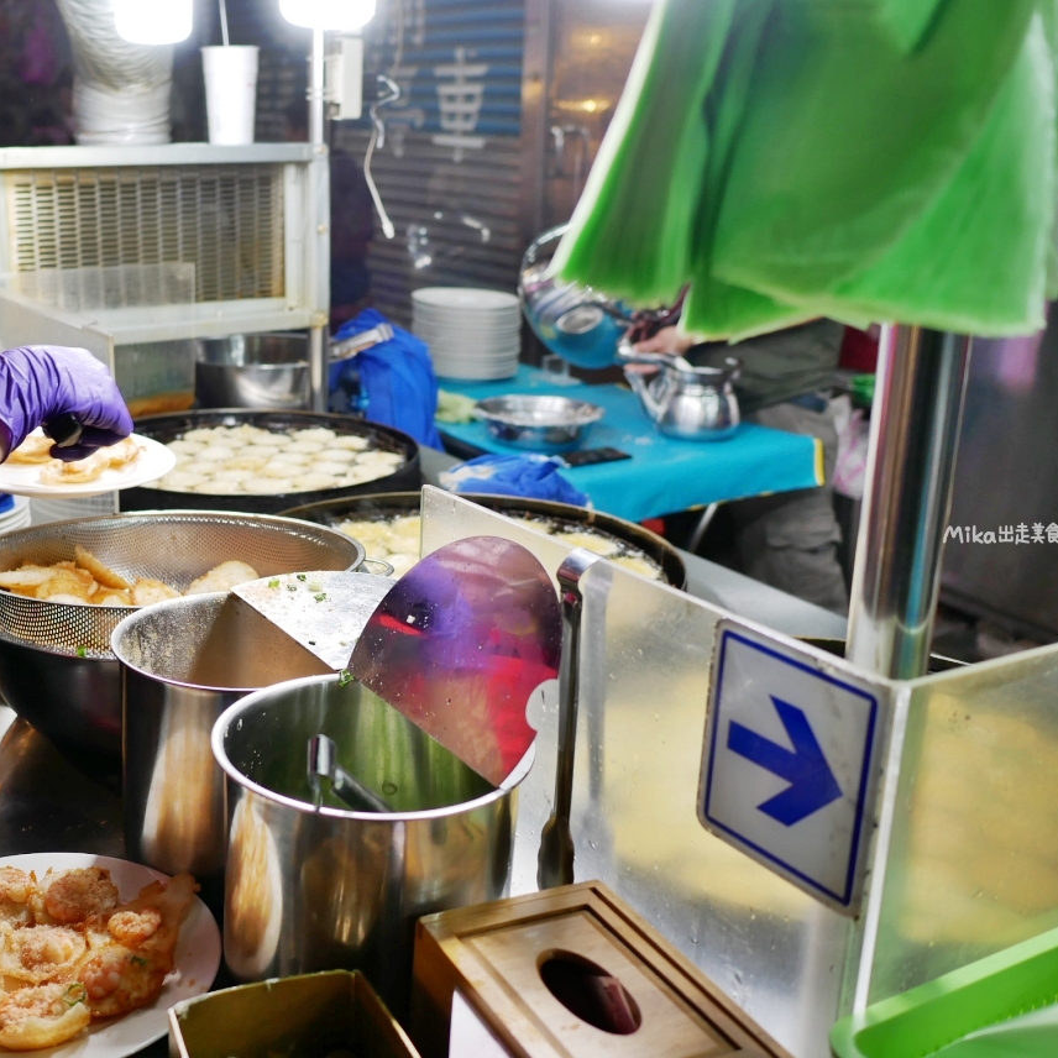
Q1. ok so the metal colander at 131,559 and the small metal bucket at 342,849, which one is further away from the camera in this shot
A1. the metal colander

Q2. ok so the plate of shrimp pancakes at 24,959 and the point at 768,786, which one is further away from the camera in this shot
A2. the plate of shrimp pancakes at 24,959

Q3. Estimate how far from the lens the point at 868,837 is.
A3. 81 cm

